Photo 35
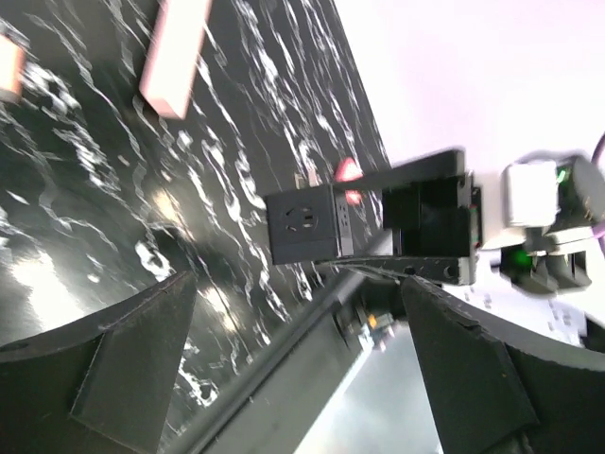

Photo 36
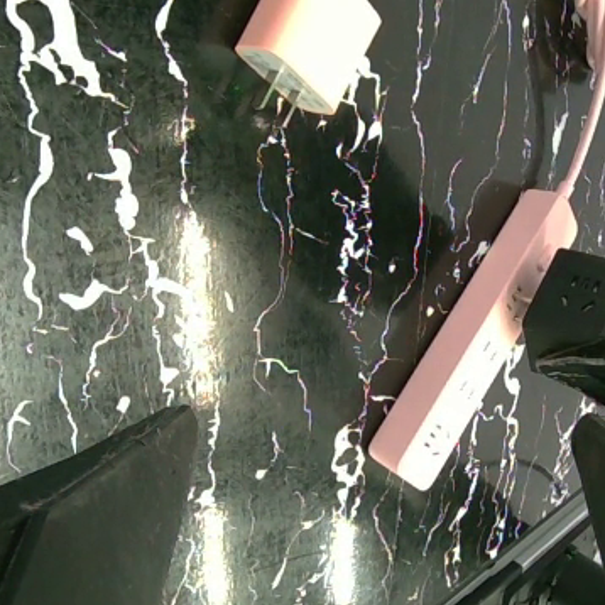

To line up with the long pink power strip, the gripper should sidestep right.
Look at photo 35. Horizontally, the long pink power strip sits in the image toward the left.
